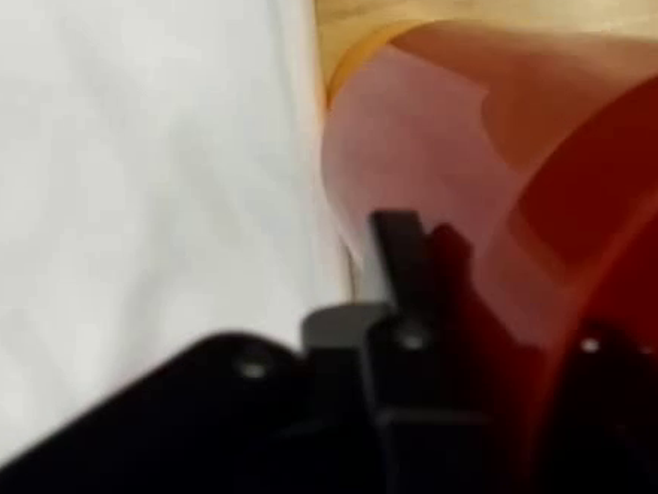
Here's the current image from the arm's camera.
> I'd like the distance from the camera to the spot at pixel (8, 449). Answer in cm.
43.6cm
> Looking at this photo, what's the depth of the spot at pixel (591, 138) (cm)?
13.7cm
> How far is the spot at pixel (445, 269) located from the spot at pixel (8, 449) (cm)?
32.3cm
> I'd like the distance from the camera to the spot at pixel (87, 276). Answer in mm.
420mm
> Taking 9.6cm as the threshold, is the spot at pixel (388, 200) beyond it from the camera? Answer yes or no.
Yes
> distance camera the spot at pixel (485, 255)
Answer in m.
0.151m
